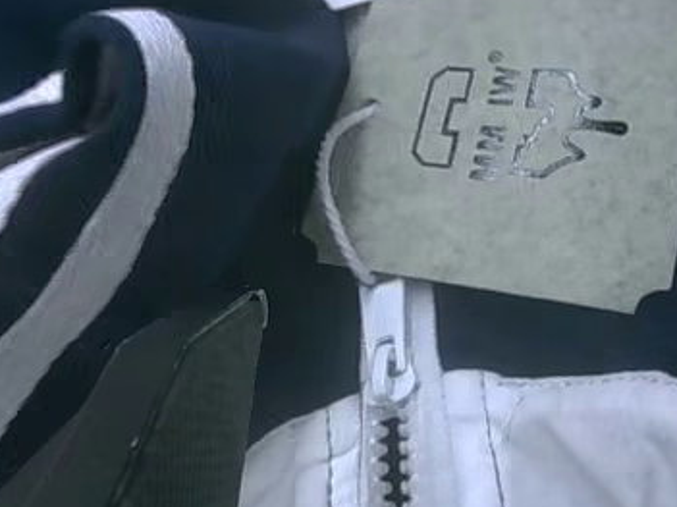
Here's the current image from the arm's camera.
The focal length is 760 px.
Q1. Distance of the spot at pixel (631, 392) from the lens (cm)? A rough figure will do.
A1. approx. 11 centimeters

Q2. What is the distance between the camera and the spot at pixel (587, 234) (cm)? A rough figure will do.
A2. approx. 13 centimeters

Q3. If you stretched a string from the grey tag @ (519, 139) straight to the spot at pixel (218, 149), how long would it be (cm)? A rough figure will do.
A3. approx. 5 centimeters

